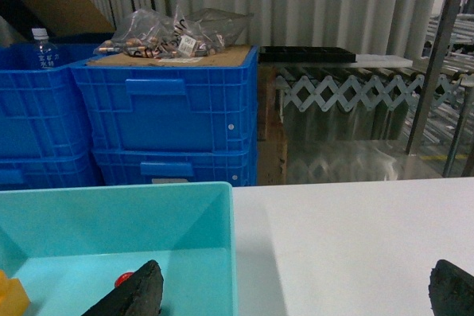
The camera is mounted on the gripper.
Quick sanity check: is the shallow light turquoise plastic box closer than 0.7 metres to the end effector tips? Yes
